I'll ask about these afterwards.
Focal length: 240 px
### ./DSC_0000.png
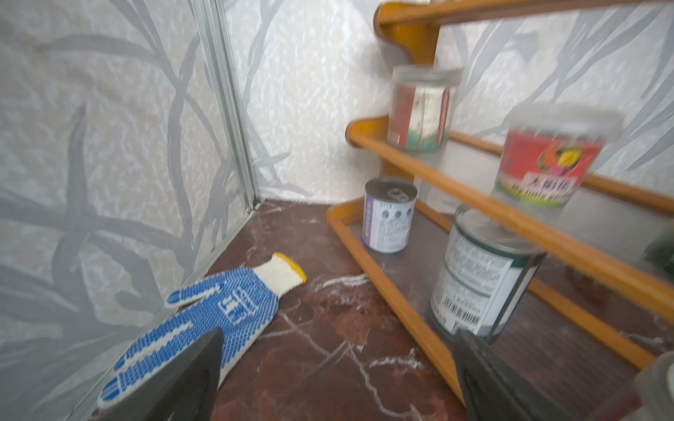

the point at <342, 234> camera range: 15.0 in
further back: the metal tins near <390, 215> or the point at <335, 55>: the point at <335, 55>
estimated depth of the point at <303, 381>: 9.2 in
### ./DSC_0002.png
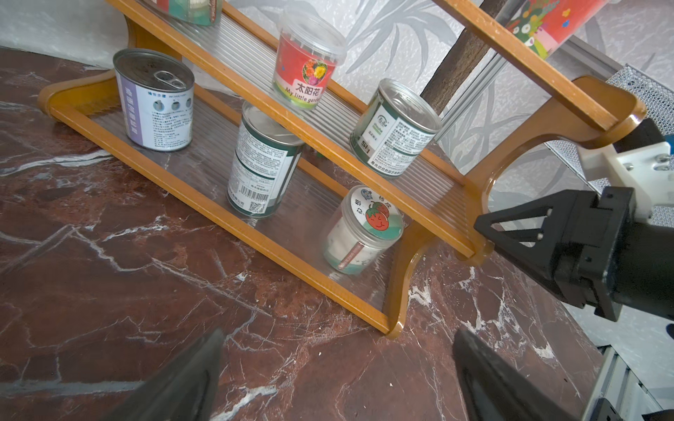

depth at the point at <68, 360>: 7.3 in
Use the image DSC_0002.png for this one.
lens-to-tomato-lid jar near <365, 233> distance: 10.6 in
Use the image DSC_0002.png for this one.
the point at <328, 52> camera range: 8.4 in
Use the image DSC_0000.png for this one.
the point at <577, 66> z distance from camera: 14.3 in
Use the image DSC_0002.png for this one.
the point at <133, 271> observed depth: 9.3 in
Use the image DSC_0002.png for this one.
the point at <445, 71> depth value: 17.3 in
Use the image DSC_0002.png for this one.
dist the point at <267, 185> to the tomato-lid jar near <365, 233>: 5.0 in
